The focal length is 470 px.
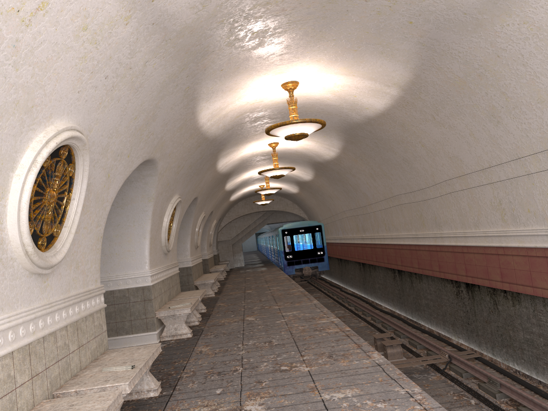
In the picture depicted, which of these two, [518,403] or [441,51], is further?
[518,403]

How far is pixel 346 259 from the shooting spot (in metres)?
19.0

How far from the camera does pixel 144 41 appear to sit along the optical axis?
13.7ft

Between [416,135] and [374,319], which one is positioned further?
[374,319]

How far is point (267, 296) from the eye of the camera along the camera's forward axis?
12.6 meters

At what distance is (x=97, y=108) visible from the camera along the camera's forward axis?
4212 millimetres

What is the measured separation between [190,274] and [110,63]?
35.1 feet

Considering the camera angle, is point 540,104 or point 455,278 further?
point 455,278

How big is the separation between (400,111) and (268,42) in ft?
10.1

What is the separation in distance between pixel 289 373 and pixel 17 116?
12.5 ft

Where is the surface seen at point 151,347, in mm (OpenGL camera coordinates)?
(-1338, -1548, -5169)

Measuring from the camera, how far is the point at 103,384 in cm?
390

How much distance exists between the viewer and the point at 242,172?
16.1 metres

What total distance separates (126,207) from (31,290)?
4.30 meters

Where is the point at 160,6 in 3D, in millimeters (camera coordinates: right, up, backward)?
(-932, 1642, -3908)

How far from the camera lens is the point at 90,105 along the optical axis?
4.04m

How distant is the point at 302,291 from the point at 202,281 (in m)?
3.22

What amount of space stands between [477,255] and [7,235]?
7.22 meters

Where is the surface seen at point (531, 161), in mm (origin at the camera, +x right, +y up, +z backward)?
(3291, 558, -6073)

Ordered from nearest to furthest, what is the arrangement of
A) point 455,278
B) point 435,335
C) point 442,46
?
point 442,46
point 455,278
point 435,335

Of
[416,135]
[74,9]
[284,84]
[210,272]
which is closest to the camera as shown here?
[74,9]

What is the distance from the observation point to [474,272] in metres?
8.28

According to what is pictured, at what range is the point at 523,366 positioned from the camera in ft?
23.9
